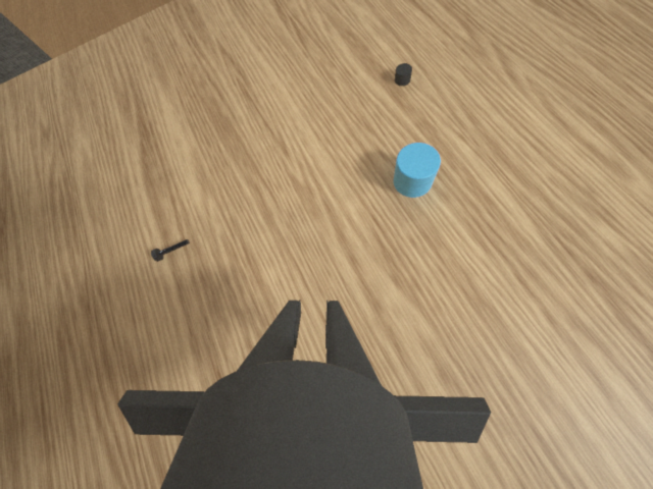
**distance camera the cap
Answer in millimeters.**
285 millimeters

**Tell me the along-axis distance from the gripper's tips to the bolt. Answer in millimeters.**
104 millimeters

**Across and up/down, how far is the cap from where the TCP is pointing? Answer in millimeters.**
78 millimeters to the right, 114 millimeters up

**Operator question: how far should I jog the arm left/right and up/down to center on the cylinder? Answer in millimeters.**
75 millimeters to the right, 46 millimeters up

